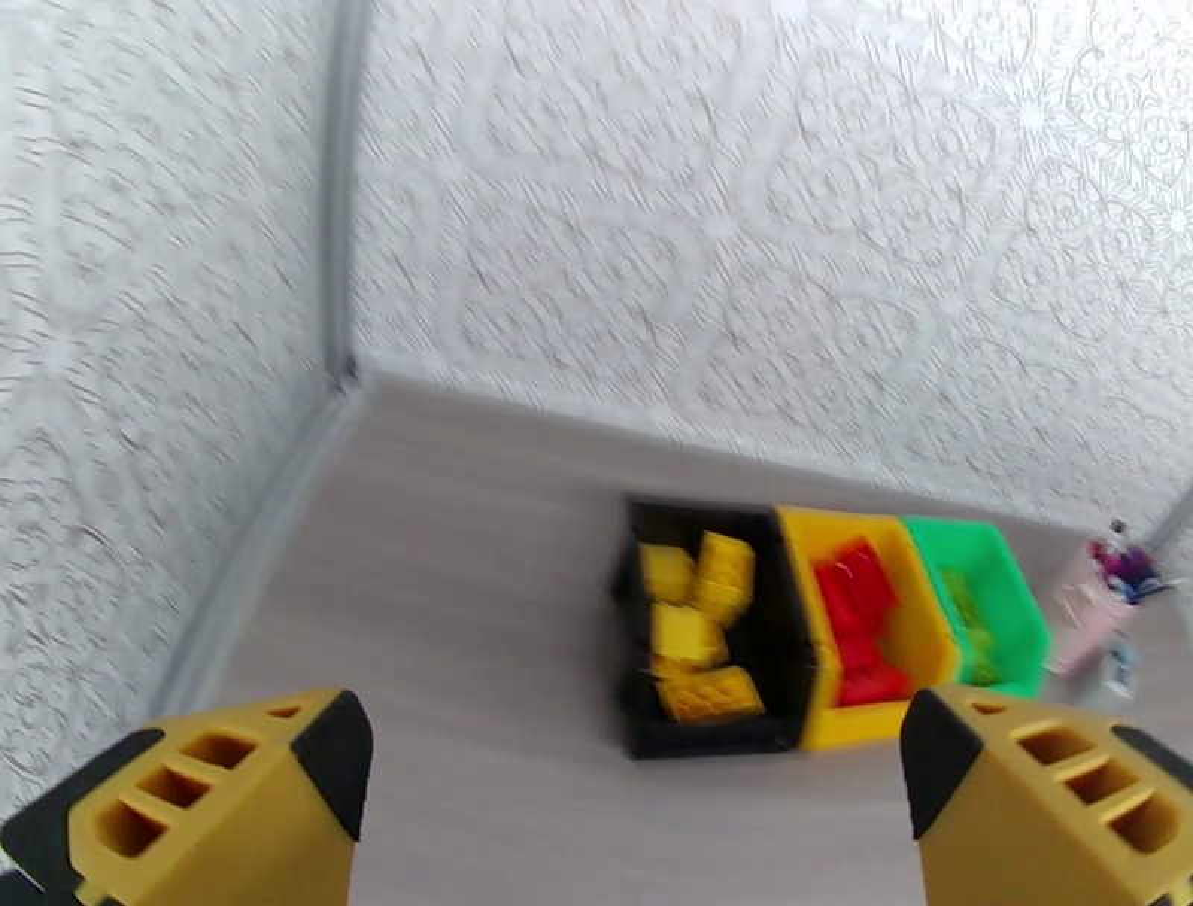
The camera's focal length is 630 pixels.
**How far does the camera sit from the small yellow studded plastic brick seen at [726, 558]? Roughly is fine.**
about 45 centimeters

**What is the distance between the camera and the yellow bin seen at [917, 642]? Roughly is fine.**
about 43 centimeters

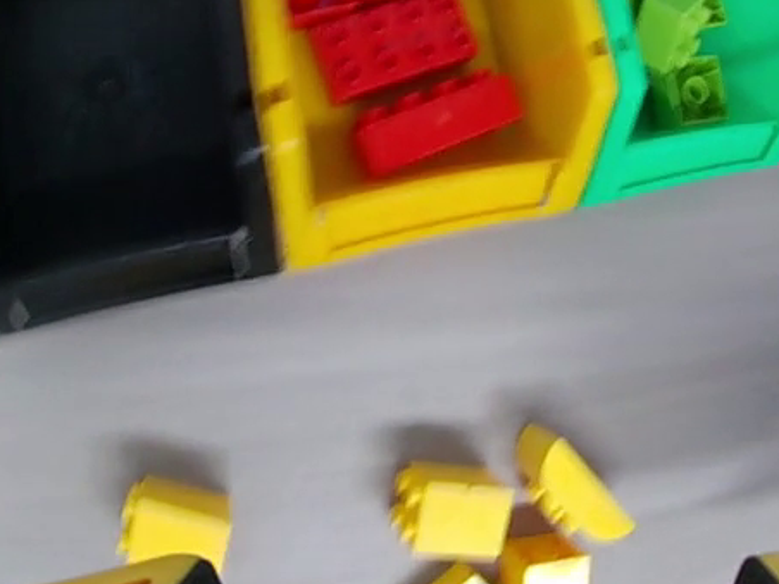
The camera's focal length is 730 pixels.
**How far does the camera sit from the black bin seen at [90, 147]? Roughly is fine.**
about 26 centimeters

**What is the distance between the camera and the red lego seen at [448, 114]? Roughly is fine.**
about 28 centimeters

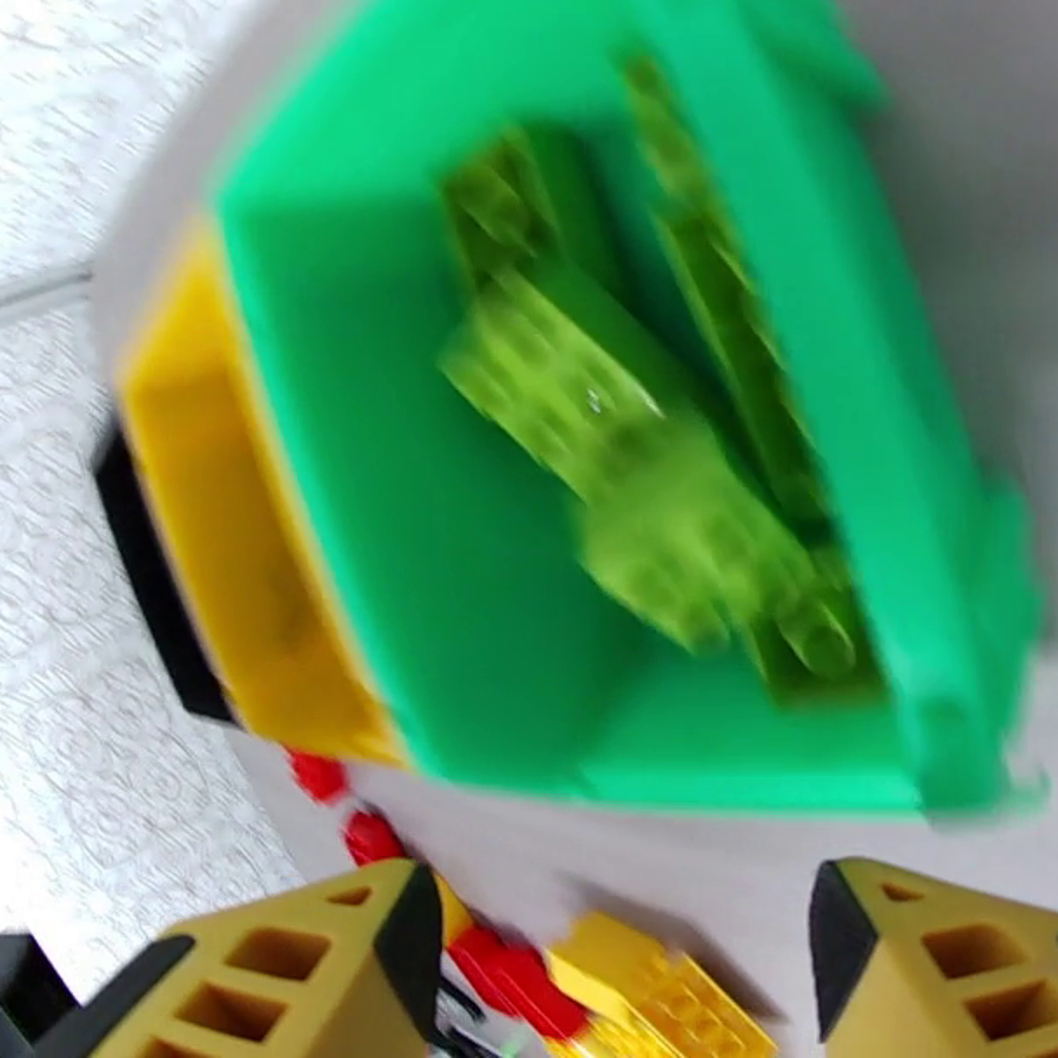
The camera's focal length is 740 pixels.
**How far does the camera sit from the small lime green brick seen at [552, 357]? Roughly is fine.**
about 14 centimeters

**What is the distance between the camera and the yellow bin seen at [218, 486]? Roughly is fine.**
about 23 centimeters

